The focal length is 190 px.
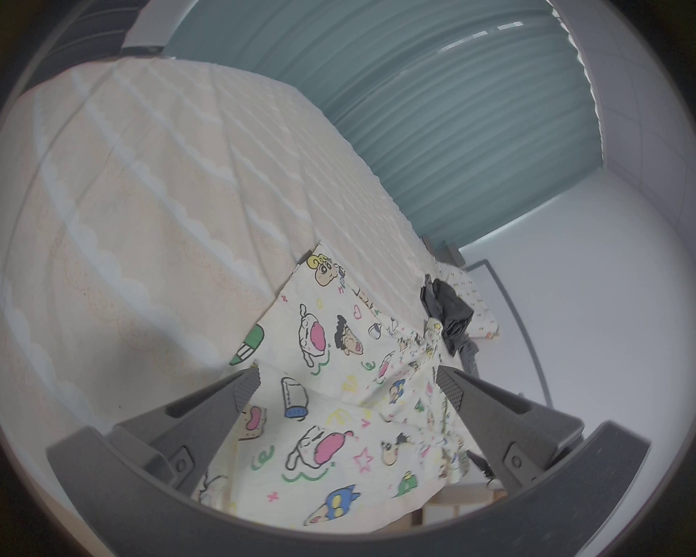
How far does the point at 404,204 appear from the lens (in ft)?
5.08

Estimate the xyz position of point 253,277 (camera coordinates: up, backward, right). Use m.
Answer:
(0.001, -0.160, -0.084)

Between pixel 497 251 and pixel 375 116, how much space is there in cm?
159.7

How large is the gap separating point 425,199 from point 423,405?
1.61 metres

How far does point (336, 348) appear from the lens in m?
0.20

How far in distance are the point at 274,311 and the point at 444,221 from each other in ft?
6.17

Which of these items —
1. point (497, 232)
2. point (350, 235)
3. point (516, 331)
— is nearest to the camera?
point (350, 235)

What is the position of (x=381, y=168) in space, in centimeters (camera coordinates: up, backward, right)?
(86.2, -132.7, 26.9)

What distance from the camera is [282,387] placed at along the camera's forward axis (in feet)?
0.39

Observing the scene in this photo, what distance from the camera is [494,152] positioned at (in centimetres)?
108.3

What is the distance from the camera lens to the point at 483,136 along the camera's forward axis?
1019mm

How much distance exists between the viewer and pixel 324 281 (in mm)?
228

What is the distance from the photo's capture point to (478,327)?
1.11 meters

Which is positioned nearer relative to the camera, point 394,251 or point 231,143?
point 231,143

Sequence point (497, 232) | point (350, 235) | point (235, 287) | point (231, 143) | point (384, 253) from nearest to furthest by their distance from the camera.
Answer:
1. point (235, 287)
2. point (231, 143)
3. point (350, 235)
4. point (384, 253)
5. point (497, 232)

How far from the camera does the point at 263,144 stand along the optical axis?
10.71 inches

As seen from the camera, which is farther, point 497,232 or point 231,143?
point 497,232

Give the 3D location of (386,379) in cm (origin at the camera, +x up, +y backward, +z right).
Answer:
(-14.3, -24.4, 5.6)

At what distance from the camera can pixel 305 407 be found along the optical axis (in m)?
0.12

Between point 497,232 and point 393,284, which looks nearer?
point 393,284

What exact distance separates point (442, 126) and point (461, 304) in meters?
1.29

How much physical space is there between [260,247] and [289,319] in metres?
0.08

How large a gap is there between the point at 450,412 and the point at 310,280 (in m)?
0.47
